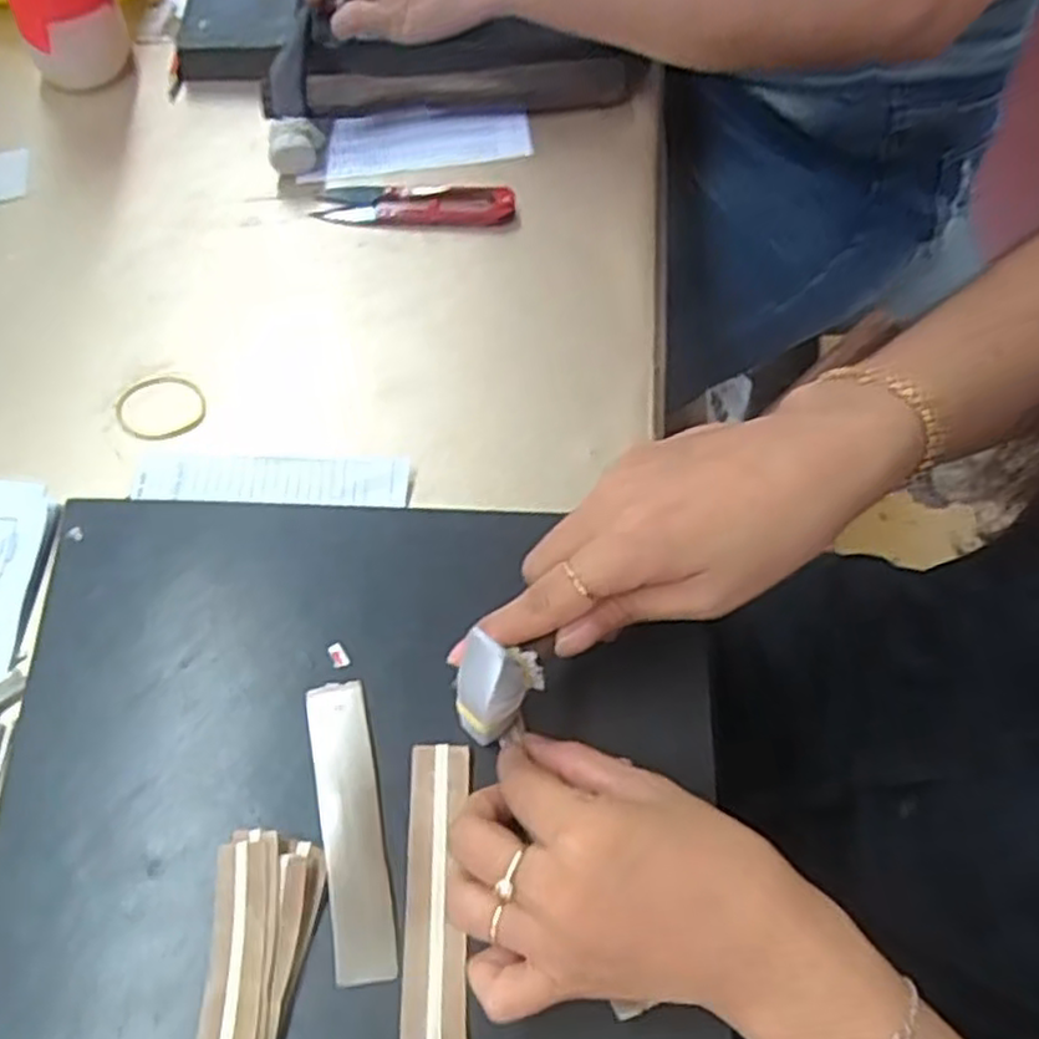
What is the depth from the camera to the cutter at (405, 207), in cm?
49.8
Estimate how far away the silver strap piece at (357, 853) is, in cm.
34.5
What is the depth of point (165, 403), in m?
0.459
